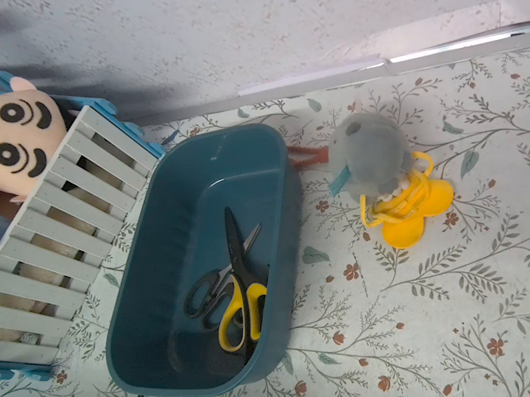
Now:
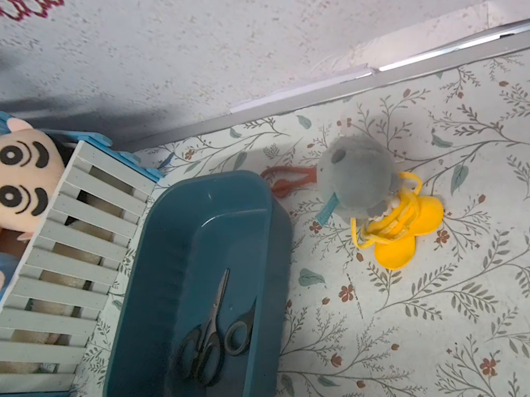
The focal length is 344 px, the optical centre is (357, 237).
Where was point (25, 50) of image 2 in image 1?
[34, 13]
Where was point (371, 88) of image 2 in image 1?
[382, 77]
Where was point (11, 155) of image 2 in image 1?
[12, 112]
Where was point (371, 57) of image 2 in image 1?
[383, 47]
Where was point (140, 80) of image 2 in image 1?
[149, 54]
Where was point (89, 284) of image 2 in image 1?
[81, 254]
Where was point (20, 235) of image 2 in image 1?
[13, 197]
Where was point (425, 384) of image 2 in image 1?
[430, 363]
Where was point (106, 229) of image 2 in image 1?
[104, 200]
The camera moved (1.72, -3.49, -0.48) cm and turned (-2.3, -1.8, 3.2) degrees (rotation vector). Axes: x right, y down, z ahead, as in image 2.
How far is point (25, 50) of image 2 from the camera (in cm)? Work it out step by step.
Match in image 1: (34, 13)
Lens distortion: small, but non-square pixels can throw off triangulation
Depth ≈ 43.6 cm
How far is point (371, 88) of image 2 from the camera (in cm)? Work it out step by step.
Match in image 1: (382, 77)
Lens distortion: small, but non-square pixels can throw off triangulation
Depth ≈ 42.5 cm
